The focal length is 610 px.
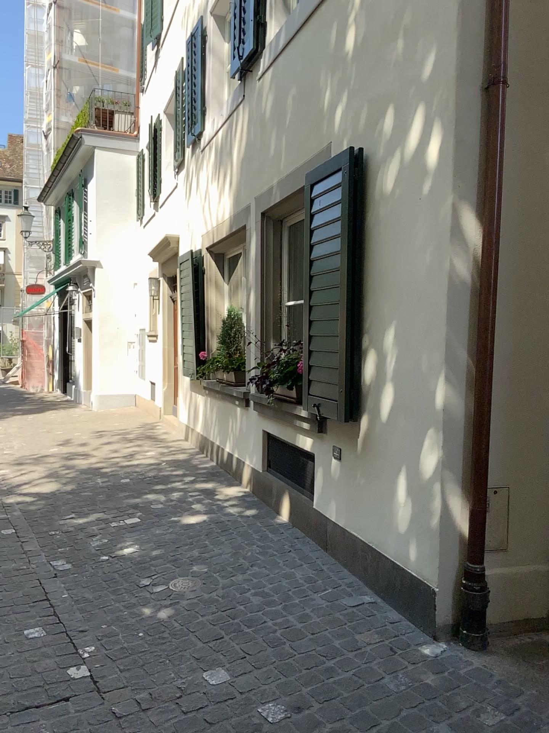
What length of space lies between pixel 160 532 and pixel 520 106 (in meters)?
3.40

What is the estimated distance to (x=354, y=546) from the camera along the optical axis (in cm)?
348

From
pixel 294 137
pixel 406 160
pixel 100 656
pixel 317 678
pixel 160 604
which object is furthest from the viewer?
pixel 294 137

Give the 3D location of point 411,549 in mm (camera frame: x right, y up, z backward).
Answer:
(662, -901, -2975)

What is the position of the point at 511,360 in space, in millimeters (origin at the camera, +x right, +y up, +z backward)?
(1087, 16, -2814)

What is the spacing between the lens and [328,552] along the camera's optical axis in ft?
12.6

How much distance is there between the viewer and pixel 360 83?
11.3ft

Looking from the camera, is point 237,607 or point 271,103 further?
point 271,103

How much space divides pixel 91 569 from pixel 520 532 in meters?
2.44

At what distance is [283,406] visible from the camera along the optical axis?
179 inches

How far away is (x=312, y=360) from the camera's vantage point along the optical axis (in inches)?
151

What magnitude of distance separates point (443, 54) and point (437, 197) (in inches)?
25.0

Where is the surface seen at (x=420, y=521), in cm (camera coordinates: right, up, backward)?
(69, -75, -294)

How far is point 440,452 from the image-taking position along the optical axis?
2.81 meters

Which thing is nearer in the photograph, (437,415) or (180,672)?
(180,672)

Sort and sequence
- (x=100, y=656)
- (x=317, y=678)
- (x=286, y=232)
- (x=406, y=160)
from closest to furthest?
1. (x=317, y=678)
2. (x=100, y=656)
3. (x=406, y=160)
4. (x=286, y=232)

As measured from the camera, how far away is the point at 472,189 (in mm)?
2680

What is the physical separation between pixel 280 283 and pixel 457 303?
7.39 feet

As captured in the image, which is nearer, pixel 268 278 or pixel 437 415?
pixel 437 415

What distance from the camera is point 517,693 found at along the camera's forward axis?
2.38m

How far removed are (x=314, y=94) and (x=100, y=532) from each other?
132 inches

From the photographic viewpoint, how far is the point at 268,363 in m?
4.71

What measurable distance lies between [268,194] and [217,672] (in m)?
3.49
